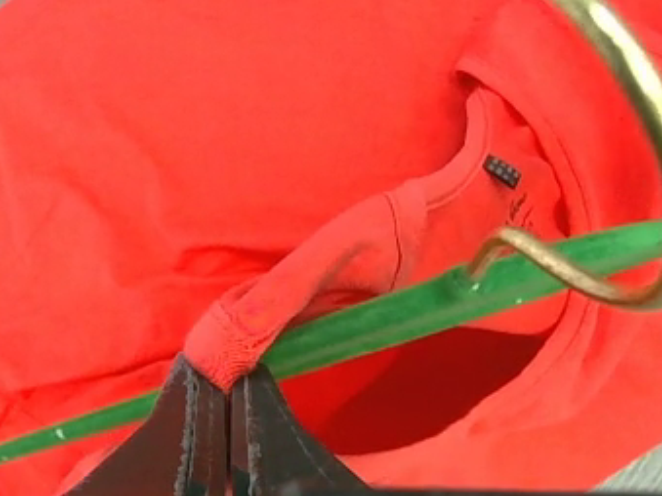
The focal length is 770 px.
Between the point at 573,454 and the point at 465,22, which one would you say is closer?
the point at 573,454

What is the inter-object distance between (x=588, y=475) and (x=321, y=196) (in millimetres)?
203

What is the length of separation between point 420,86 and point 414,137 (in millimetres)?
30

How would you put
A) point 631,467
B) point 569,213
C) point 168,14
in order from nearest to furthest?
point 569,213 < point 631,467 < point 168,14

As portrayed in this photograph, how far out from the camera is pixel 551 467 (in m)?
0.39

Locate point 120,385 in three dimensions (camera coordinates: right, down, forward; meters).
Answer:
(-0.126, 0.082, 0.446)

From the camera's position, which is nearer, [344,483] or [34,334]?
[344,483]

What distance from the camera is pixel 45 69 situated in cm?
49.2

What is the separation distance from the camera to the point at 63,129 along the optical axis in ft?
1.58

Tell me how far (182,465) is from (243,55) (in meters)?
0.41

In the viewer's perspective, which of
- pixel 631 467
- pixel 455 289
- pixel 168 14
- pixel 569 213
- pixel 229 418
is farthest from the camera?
pixel 168 14

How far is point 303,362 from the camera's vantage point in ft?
0.48

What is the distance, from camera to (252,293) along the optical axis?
14.3cm

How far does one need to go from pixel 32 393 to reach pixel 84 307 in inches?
2.55

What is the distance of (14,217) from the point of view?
47.9 cm

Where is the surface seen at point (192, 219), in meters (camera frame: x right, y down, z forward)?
(-0.083, -0.017, 0.453)

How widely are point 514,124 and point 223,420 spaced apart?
318 millimetres

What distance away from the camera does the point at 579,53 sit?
42.3 centimetres

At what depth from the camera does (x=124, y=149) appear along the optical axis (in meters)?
0.47

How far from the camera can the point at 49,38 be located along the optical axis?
496 mm

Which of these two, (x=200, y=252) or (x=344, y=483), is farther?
(x=200, y=252)

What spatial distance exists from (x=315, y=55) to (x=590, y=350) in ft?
0.75

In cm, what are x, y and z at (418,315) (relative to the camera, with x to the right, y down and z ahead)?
(1.7, 1.3, 15.1)
